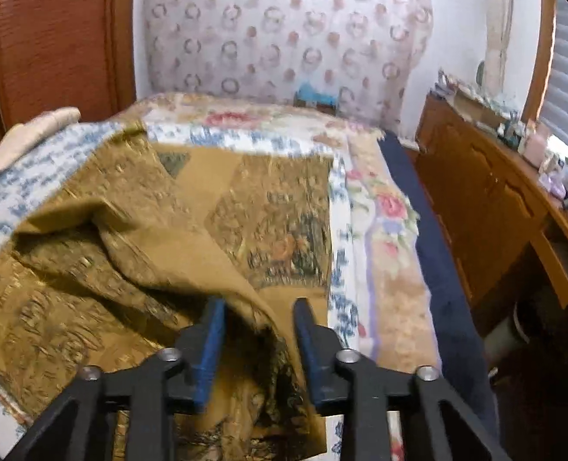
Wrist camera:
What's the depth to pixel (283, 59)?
Around 177 cm.
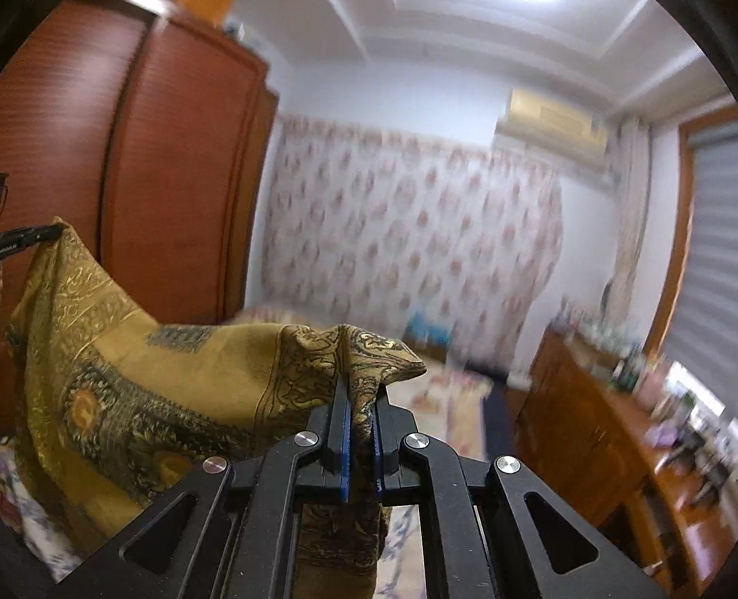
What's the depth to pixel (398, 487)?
Around 6 cm.
